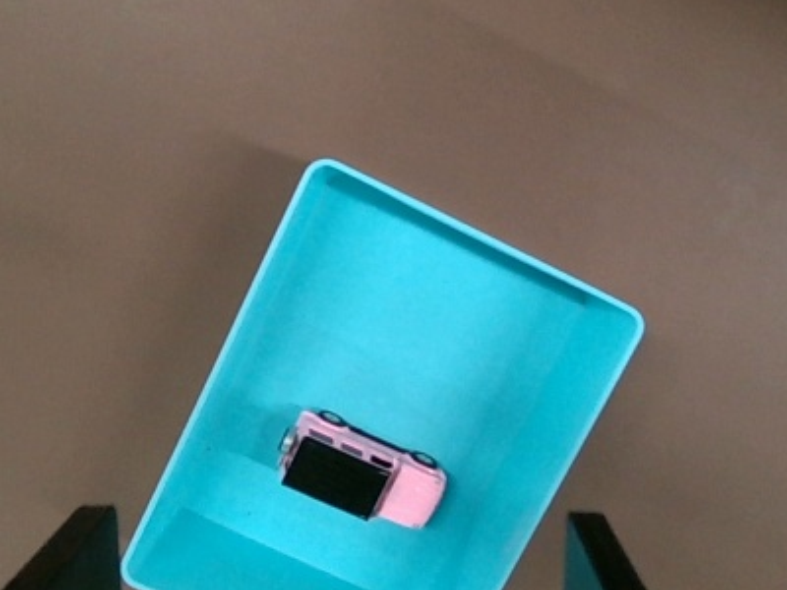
Query: In the left-right direction, how far is the bin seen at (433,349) from the fingers? (in centimetres)
Result: Right: 4 cm
Query: What distance lies between the pink jeep toy and the tips of the gripper? (in centimetres)
Result: Roughly 39 cm
Query: Does the TCP fall short of the bin after 20 cm along its heading? Answer yes or no.
Result: Yes
